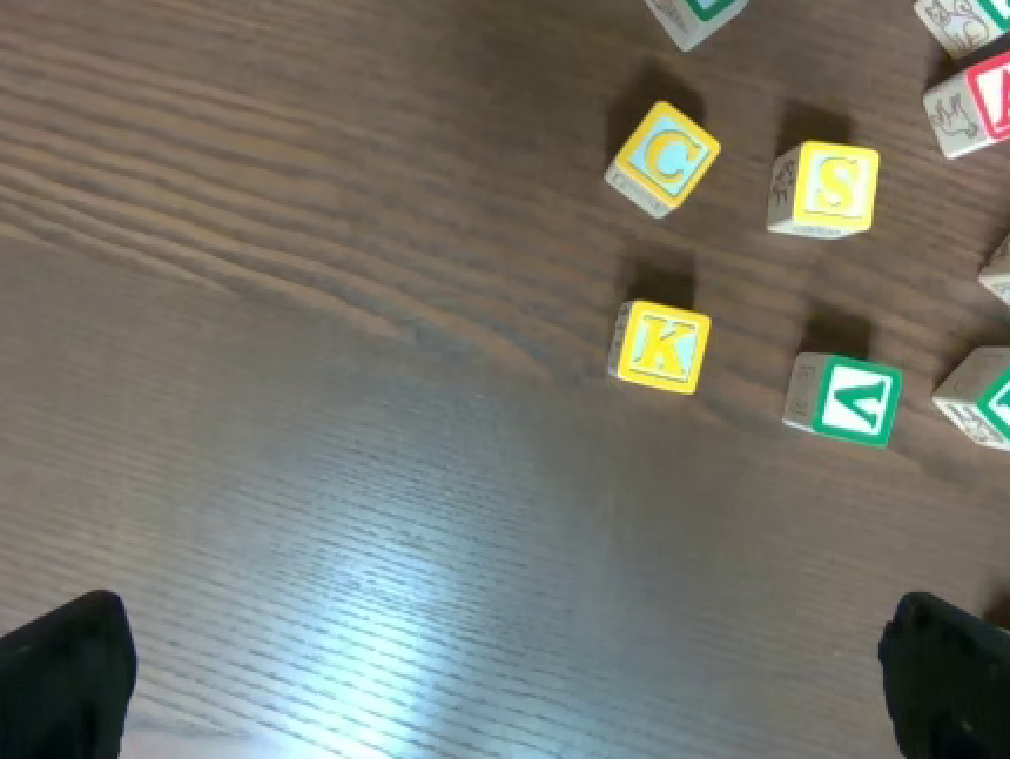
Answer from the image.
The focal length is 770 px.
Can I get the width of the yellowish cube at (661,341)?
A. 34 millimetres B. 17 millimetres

A. 34 millimetres

